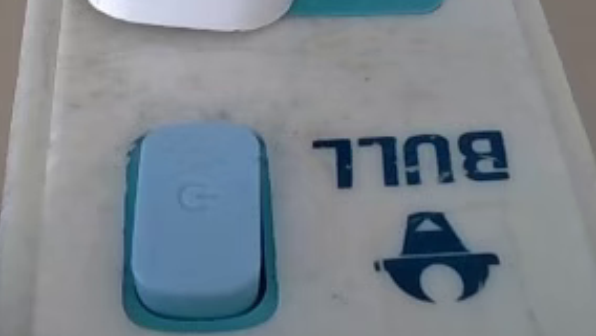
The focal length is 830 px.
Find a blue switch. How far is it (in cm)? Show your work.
Pixel: (196, 242)
Endpoints: (131, 221), (263, 221)
Size in pixels = 263 - 131 = 132 px
True size ≈ 1.1 cm
Distance = focal length · true size / size in pixels = 830 · 1.1 / 132 = 6.9 cm
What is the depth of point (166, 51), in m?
0.086
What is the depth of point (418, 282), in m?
0.072
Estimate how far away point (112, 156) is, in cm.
7.9
